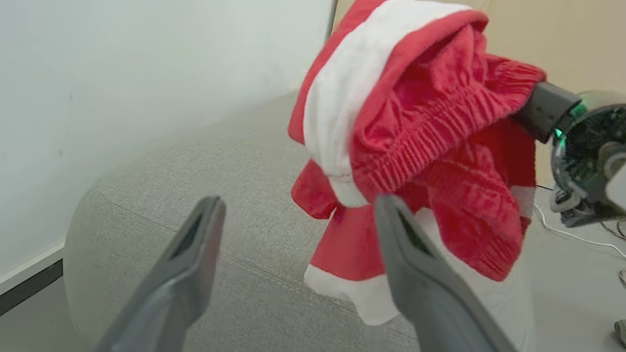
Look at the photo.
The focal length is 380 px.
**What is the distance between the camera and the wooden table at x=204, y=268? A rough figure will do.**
Wooden table not visible

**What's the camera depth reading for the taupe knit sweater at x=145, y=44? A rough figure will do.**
Taupe knit sweater not visible

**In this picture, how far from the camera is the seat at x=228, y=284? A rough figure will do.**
37 cm

